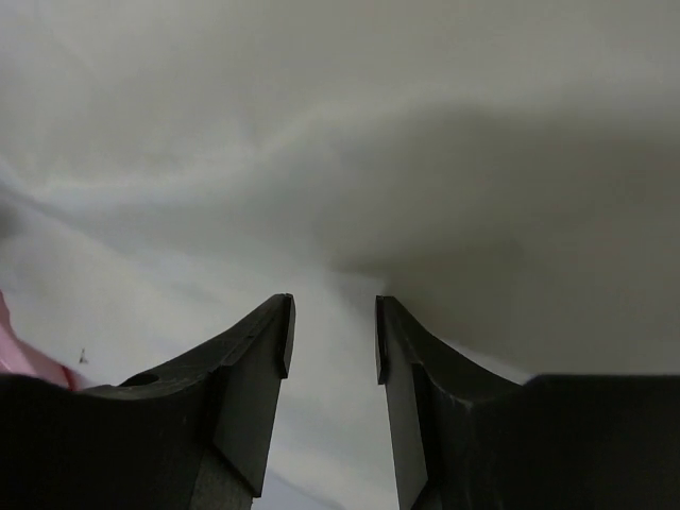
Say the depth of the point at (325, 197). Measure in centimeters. It's 14.3 centimeters away.
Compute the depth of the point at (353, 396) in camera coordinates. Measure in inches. 7.2 inches.
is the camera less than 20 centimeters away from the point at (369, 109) Yes.
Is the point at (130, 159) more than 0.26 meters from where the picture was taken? No.
